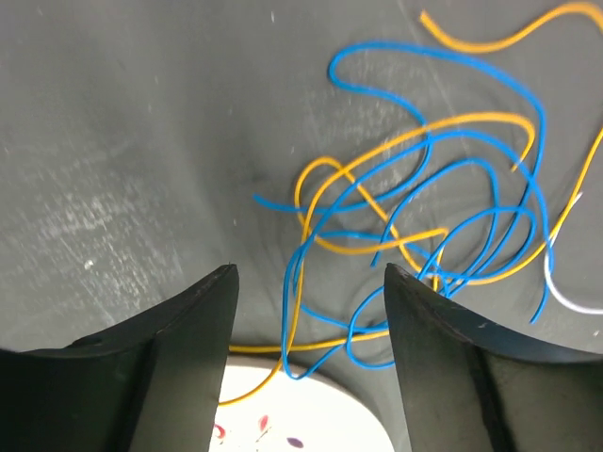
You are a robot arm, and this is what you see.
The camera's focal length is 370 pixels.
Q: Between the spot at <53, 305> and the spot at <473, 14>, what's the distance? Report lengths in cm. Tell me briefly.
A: 21.3 cm
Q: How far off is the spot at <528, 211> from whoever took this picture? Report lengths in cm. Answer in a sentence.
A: The spot at <528, 211> sits about 18.1 cm away.
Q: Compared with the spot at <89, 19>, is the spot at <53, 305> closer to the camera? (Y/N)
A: N
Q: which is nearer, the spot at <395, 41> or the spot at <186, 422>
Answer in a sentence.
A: The spot at <186, 422> is nearer.
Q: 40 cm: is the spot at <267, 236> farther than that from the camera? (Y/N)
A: N
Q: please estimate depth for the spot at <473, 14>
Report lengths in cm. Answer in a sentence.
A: The depth is 14.6 cm.
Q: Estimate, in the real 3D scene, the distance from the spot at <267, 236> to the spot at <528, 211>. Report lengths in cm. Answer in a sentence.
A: It comes to 12.9 cm.
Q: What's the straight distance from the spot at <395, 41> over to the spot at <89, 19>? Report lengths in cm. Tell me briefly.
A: approx 11.2 cm
